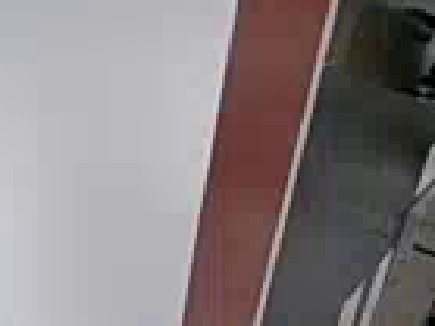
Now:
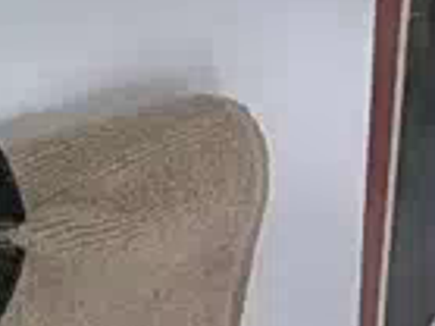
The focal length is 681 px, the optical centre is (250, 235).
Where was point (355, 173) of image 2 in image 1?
[173, 308]
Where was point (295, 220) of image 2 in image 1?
out of view
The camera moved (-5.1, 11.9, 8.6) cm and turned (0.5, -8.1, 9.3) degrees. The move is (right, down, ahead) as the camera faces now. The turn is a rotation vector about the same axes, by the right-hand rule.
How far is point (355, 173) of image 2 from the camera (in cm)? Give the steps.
In image 1: (173, 308)
Lens distortion: small
Without the rotation = (173, 308) rotated by (-0.5, 8.1, -9.3) degrees = (282, 317)
Parallax in y = 317 - 173 = 144 px
Pixels from centre = 317 - 235 = 82 px
Depth = (focal length × move down - pixels from centre × move ahead) / parallax = (681 × 11.9 - 82 × 8.6) / 144 = (8103.9 - 705.2) / 144 = 7398.7 / 144 = 51.4 cm
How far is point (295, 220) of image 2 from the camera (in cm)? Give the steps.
In image 1: out of view, so can't triangulate
Depth ≈ 45.4 cm
